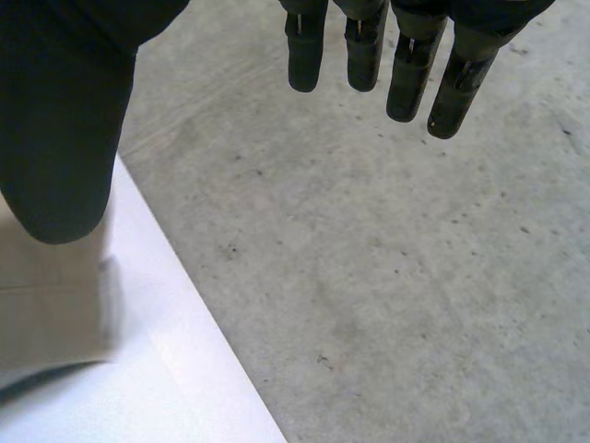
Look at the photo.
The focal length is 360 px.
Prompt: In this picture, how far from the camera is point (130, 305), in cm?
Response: 39.7cm.

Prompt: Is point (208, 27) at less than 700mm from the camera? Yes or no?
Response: Yes.

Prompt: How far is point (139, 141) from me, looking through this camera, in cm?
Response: 54.2cm.

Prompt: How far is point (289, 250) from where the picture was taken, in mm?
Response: 526mm.

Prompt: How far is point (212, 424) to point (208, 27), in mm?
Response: 530mm.

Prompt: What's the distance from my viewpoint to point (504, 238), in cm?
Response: 50.5cm.

